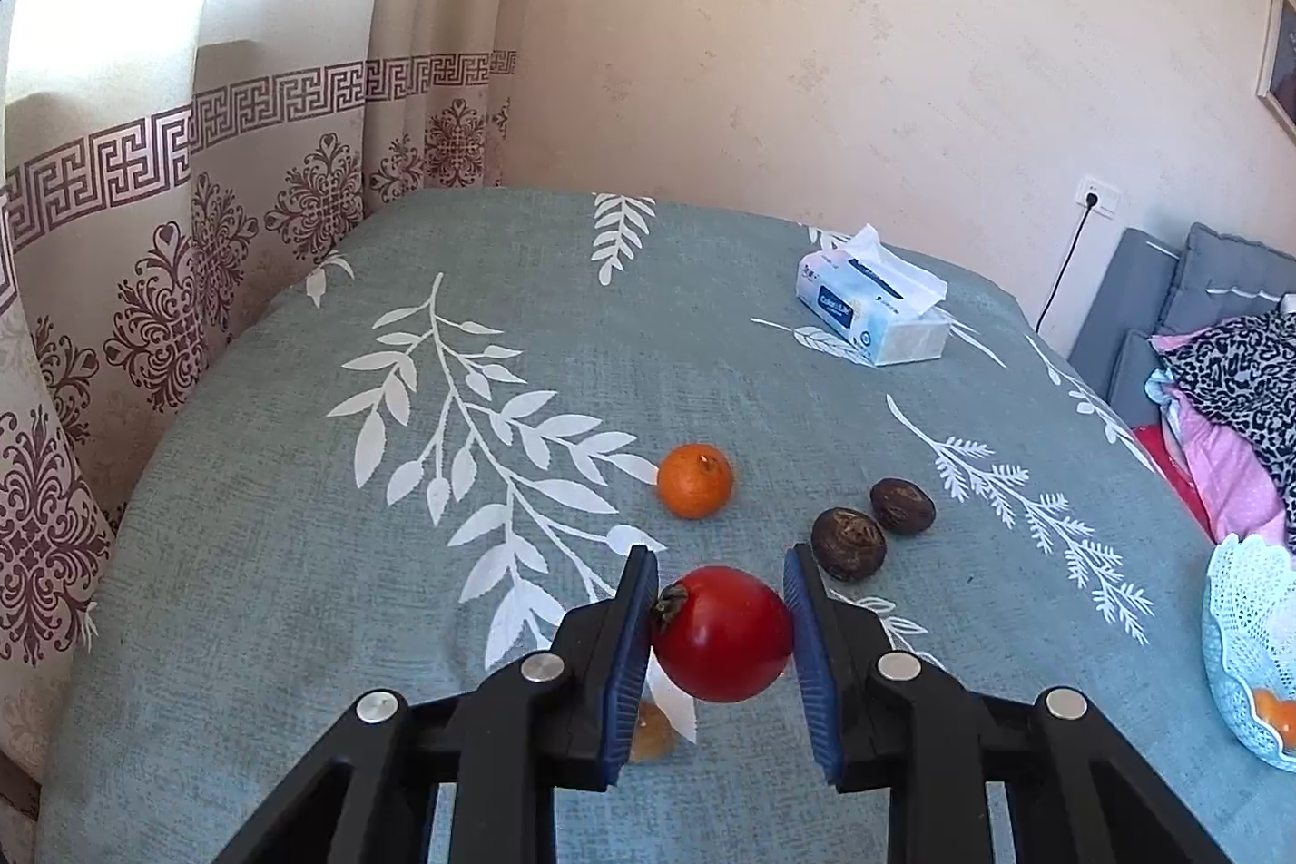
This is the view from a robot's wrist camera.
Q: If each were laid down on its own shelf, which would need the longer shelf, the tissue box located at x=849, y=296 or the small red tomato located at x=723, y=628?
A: The tissue box
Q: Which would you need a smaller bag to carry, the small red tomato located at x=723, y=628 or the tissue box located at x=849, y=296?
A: The small red tomato
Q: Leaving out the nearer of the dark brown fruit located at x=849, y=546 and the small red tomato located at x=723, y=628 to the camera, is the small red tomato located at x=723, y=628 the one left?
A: No
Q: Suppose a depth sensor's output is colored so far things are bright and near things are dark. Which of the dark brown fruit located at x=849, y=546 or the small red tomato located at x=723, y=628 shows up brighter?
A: The dark brown fruit
